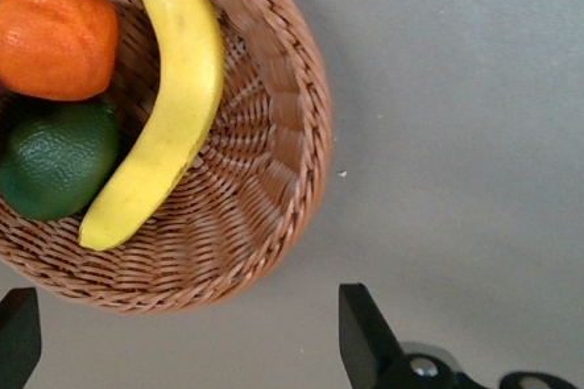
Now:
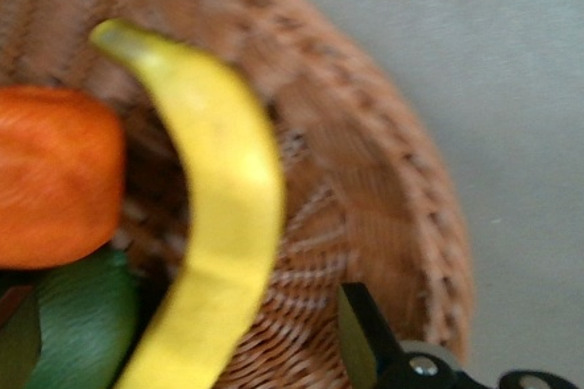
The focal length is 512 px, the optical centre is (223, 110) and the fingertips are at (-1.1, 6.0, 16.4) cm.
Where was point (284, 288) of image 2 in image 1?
[222, 149]
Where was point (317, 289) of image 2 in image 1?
[246, 153]
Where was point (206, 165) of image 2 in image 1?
[171, 46]
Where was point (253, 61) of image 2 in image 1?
out of view
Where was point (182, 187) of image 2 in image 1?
[157, 66]
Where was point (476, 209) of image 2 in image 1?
[366, 106]
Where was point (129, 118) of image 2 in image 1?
[126, 15]
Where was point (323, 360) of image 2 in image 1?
[245, 201]
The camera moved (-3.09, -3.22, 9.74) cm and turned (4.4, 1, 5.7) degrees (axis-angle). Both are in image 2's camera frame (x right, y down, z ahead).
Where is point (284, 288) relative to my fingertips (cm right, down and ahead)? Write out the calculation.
Same point in image 1: (222, 149)
Lens distortion: small
With the camera's turn undone = (222, 149) rotated by (-4.4, -1, -5.7) degrees = (219, 189)
Parallax in y = 189 - 288 = -99 px
Pixels from centre = 189 - 110 = 79 px
Depth = (focal length × move down - pixels from centre × move ahead) / parallax = (512 × (-3.22) - 79 × 9.74) / (-99) = (-1648.64 - 769.46) / (-99) = -2418.1 / (-99) = 24.4 cm
Right of the camera = (x - centre x) × depth / focal length = (284 - 223) × 24.4 / 512 = 2.9 cm
Down from the camera = (y - centre y) × depth / focal length = (288 - 110) × 24.4 / 512 = 8.5 cm
From the fingertips = (right, down, depth) - fingertips = (2.9, 8.5, 24.4) - (-1.1, 6.0, 16.4) = (4.0, 2.5, 8.0) cm
Between the fingers? no
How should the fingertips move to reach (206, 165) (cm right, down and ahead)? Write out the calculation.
Same point in image 1: (171, 46)
Lens distortion: small
With the camera's turn undone = (171, 46) rotated by (-4.4, -1, -5.7) degrees = (158, 91)
Parallax in y = 91 - 165 = -74 px
Pixels from centre = 91 - 110 = -19 px
Depth = (focal length × move down - pixels from centre × move ahead) / parallax = (512 × (-3.22) - (-19) × 9.74) / (-74) = (-1648.64 - (-185.06)) / (-74) = -1463.58 / (-74) = 19.8 cm
Right of the camera = (x - centre x) × depth / focal length = (206 - 223) × 19.8 / 512 = -0.7 cm
Down from the camera = (y - centre y) × depth / focal length = (165 - 110) × 19.8 / 512 = 2.1 cm
From the fingertips = (right, down, depth) - fingertips = (-0.7, 2.1, 19.8) - (-1.1, 6.0, 16.4) = (0.4, -3.9, 3.4) cm
Between the fingers? no
